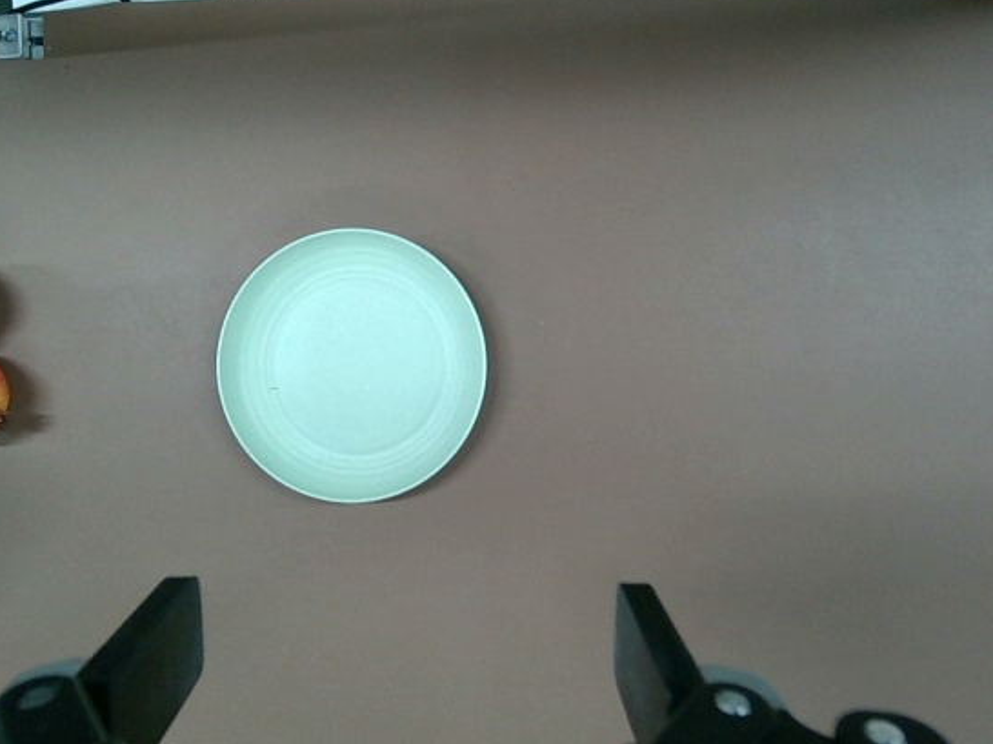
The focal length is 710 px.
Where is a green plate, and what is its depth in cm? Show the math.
Position in the image: (353, 366)
Edges: (255, 269), (448, 462)
Size in the image = √((448 - 255)² + (462 - 269)²) = 273 px
Actual size ≈ 23.0 cm
Depth = focal length × actual size / size in the image = 710 × 23.0 / 273 = 59.8 cm
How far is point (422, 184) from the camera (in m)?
0.60
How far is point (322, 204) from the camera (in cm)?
61.1
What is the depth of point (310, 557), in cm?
60.2
